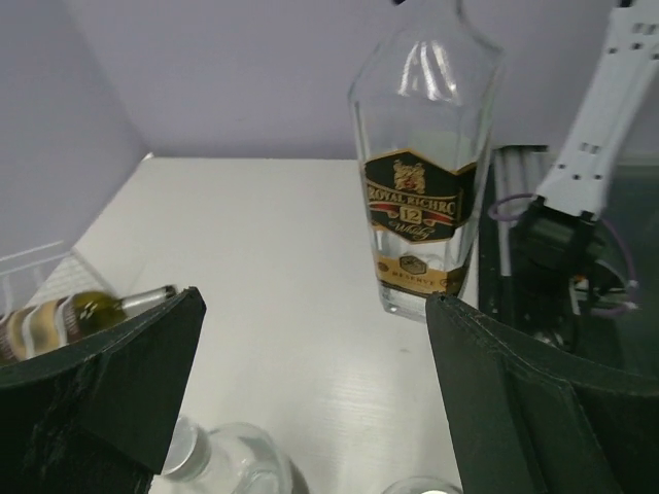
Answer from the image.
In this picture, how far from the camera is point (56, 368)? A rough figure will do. Looking through the camera, point (56, 368) is about 0.08 m away.
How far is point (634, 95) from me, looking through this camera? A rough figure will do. Point (634, 95) has a depth from the camera of 0.36 m.
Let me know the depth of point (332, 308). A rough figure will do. Point (332, 308) appears at a camera distance of 0.57 m.
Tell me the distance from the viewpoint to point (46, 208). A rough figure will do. From where the picture was taken, point (46, 208) is about 0.69 m away.
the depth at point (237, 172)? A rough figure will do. From the lens, point (237, 172) is about 0.81 m away.
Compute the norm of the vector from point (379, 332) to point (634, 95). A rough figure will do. From point (379, 332) to point (634, 95) it is 0.37 m.
